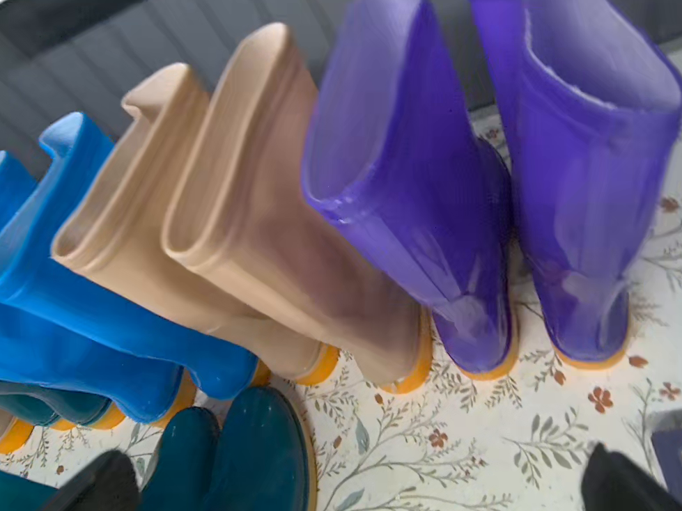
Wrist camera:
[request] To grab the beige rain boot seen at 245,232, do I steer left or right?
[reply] Left
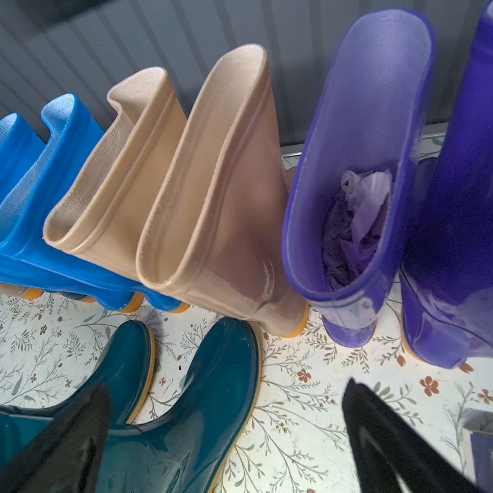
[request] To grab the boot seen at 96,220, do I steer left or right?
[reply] Left
